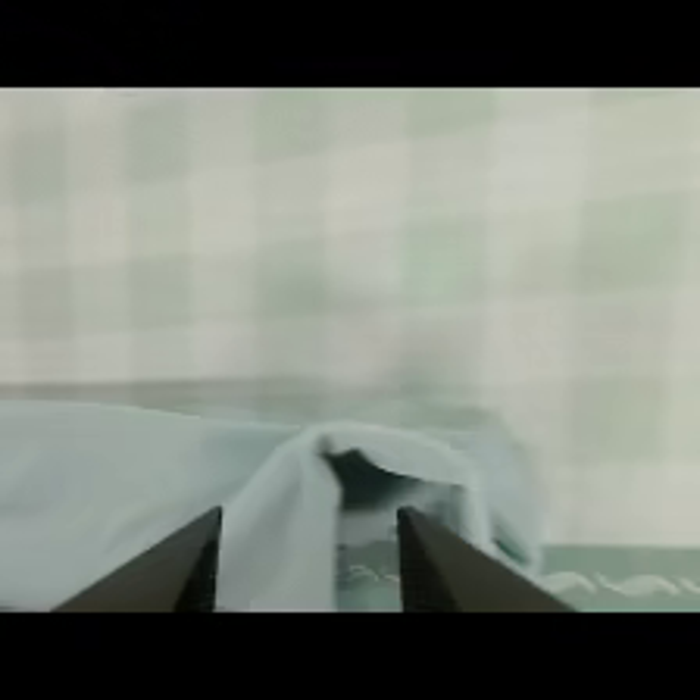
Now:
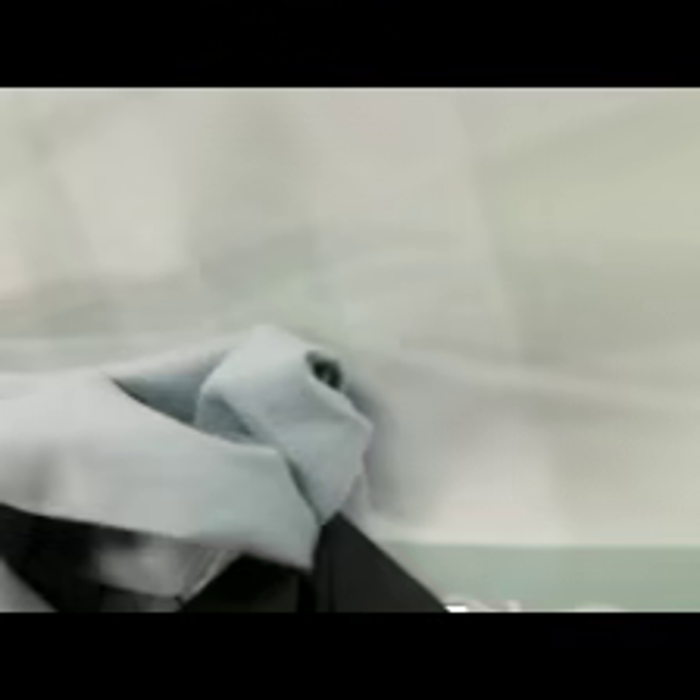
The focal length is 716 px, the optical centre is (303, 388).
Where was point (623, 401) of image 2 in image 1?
[629, 470]
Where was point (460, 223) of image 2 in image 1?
[568, 377]
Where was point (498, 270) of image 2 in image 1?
[582, 401]
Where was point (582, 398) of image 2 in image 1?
[610, 467]
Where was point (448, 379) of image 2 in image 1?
[541, 450]
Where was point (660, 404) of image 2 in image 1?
[646, 473]
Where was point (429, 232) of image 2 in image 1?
[550, 378]
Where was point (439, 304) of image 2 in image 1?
[546, 412]
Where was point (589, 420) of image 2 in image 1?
[611, 478]
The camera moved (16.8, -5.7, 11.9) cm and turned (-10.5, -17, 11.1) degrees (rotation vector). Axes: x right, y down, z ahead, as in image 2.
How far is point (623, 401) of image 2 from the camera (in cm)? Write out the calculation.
In image 1: (629, 470)
Lens distortion: small
With the camera's turn undone = (629, 470) rotated by (10.5, 17, -11.1) degrees = (936, 239)
Disparity in x = 936 - 623 = 313 px
Pixels from centre = 936 - 303 = 633 px
Depth = (focal length * move right - pixels from centre * move ahead) / disparity = (716 * 16.8 - 633 * 11.9) / 313 = (12028.8 - 7532.7) / 313 = 4496.1 / 313 = 14.4 cm
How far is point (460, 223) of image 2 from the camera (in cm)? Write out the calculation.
In image 1: (568, 377)
Lens distortion: small
With the camera's turn undone = (568, 377) rotated by (10.5, 17, -11.1) degrees = (837, 143)
Disparity in x = 837 - 460 = 377 px
Pixels from centre = 837 - 303 = 534 px
Depth = (focal length * move right - pixels from centre * move ahead) / disparity = (716 * 16.8 - 534 * 11.9) / 377 = (12028.8 - 6354.6) / 377 = 5674.2 / 377 = 15.1 cm
